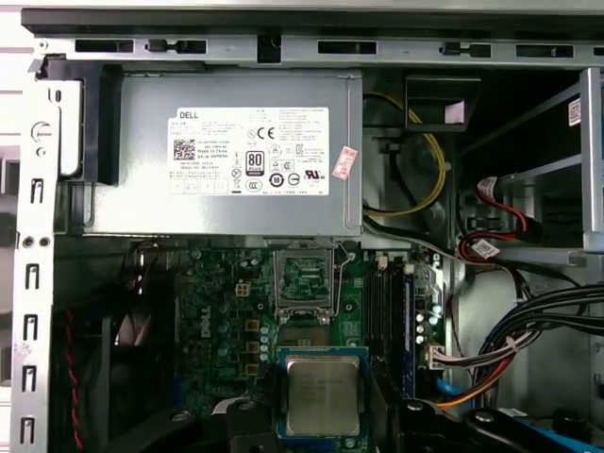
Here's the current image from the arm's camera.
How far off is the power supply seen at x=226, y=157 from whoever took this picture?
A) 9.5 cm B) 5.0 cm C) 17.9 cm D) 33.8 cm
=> C
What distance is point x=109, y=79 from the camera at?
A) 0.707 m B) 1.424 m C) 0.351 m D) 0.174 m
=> D
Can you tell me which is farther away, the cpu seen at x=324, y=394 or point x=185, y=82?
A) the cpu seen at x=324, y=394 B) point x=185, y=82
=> B
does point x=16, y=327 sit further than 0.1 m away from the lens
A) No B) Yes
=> B
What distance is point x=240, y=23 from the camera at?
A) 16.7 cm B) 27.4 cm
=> A
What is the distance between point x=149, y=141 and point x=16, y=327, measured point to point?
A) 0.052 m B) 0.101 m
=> B
